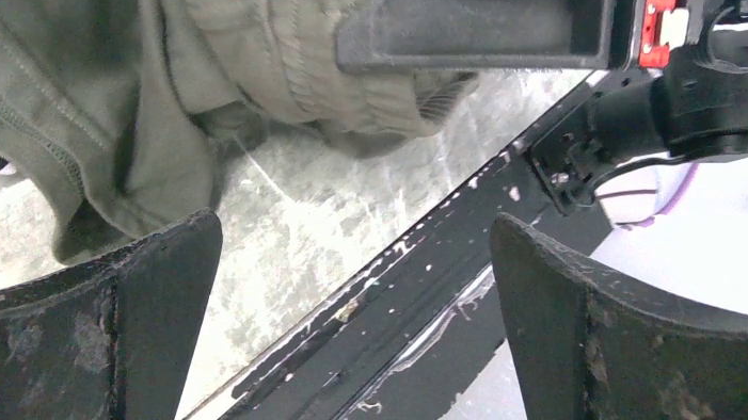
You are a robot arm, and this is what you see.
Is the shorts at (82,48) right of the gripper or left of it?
Left.
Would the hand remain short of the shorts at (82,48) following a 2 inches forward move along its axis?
Yes.
